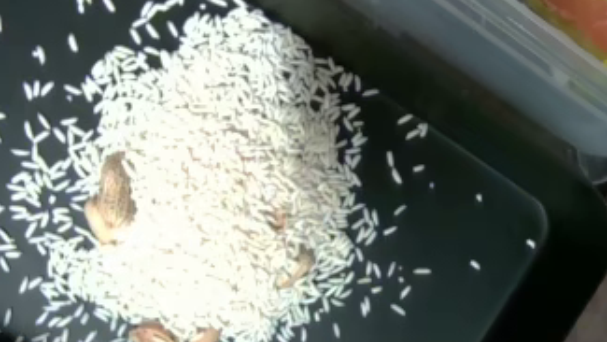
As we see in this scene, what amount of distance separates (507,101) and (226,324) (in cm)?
14.2

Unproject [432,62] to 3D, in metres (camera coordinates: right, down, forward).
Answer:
(0.049, -0.041, 0.227)

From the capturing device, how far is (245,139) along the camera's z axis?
0.815 ft

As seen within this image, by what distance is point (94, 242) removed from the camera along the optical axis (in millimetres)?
249

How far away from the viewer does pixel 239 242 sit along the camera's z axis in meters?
0.249

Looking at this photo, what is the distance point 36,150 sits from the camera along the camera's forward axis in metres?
0.248

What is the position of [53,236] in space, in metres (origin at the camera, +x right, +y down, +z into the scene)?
(-0.095, 0.026, 0.249)

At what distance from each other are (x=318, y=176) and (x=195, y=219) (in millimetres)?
51

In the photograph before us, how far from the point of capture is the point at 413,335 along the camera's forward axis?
253mm

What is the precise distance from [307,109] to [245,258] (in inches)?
2.56

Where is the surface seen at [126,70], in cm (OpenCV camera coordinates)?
(-6.6, -3.8, 24.8)

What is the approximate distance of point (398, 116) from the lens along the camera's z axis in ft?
0.821

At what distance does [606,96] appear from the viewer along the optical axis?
0.504 feet

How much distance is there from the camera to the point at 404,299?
0.828ft

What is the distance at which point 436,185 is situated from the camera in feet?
0.825

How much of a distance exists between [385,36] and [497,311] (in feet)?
0.414

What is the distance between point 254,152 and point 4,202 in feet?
0.312

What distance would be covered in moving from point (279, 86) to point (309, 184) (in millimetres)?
40
